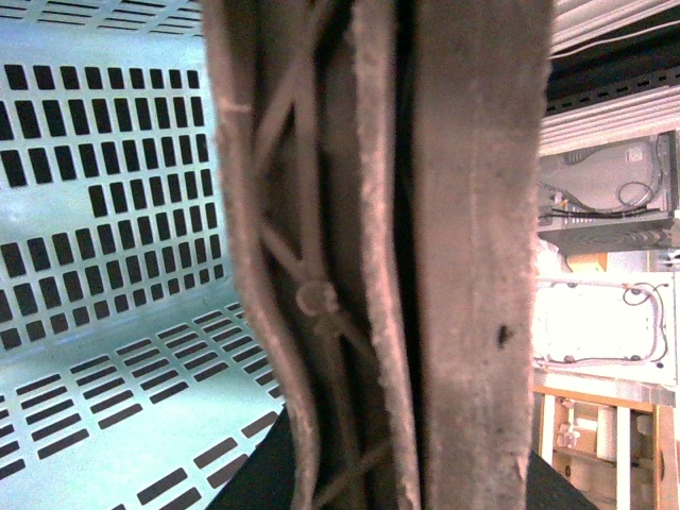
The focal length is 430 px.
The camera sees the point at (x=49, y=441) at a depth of 0.220 meters.
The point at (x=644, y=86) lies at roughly 0.588 meters from the camera.
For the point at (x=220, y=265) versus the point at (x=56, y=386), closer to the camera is the point at (x=56, y=386).
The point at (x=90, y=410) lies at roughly 0.238 meters from the camera.
